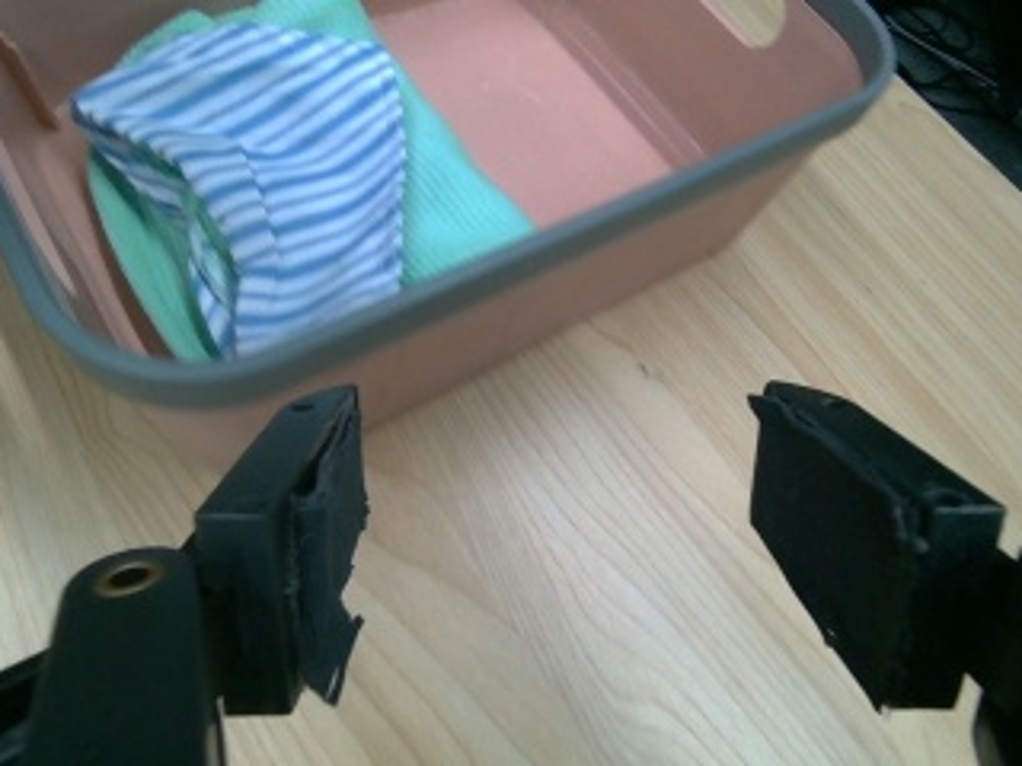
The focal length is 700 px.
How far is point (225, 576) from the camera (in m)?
0.06
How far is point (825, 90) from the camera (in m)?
0.25
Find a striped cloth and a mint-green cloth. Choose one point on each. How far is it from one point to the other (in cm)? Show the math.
Striped cloth: at (244, 122), depth ~ 24.6 cm
Mint-green cloth: at (461, 218), depth ~ 24.1 cm
Offset in the image plane ~ 8.5 cm
Depth offset = 24.6 - 24.1 = 0.5 cm
Distance = sqrt(offset in the image plane**2 + depth offset**2) = sqrt(8.5**2 + 0.5**2) = 8.5 cm
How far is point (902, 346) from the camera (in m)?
0.29
